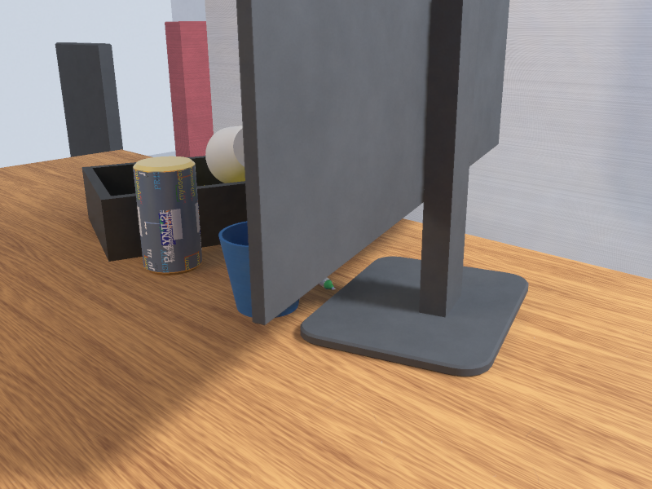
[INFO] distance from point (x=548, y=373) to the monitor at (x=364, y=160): 23.1 cm
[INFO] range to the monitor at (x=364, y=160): 43.3 cm
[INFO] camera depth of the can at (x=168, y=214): 69.3 cm
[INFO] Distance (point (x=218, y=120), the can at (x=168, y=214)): 95.4 cm
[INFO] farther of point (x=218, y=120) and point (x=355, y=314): point (x=218, y=120)
